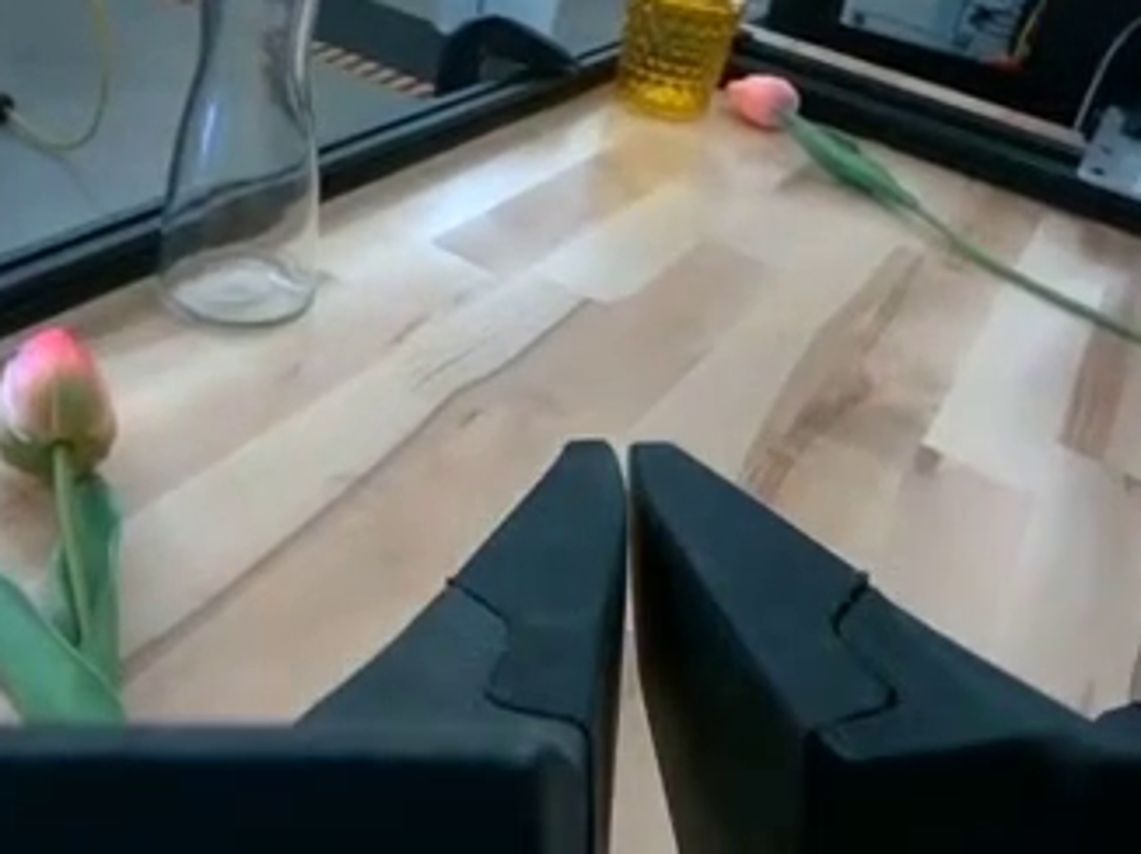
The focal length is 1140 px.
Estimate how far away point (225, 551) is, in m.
0.316
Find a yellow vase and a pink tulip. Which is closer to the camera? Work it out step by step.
Yellow vase: at (680, 12), depth ≈ 66.6 cm
Pink tulip: at (50, 400), depth ≈ 31.5 cm
Depths: 31.5 < 66.6
Closer to the camera: pink tulip
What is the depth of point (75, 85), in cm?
271.5
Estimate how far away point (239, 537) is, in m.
0.322
